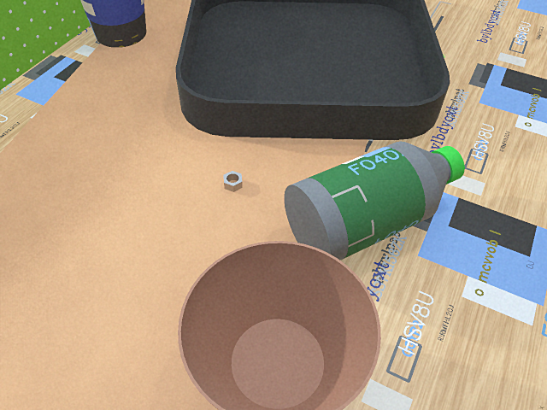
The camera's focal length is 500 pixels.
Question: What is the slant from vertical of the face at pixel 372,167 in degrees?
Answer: 84 deg

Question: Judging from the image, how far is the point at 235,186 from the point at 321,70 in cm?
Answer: 19.6cm

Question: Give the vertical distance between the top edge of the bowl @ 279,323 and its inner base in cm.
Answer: 5.7cm

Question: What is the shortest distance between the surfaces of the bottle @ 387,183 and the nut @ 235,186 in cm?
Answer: 5.6cm

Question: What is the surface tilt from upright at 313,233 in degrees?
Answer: 0 deg

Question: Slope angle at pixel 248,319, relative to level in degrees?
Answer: 56 deg

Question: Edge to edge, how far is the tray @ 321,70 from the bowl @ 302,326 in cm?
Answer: 16.8cm

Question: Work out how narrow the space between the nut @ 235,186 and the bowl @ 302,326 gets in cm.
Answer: 11.1cm

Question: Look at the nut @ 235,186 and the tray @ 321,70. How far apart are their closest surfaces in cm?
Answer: 5.3cm

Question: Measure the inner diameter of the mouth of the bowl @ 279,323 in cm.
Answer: 11.6cm

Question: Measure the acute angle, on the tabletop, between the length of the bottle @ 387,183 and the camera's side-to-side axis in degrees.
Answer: 29 deg

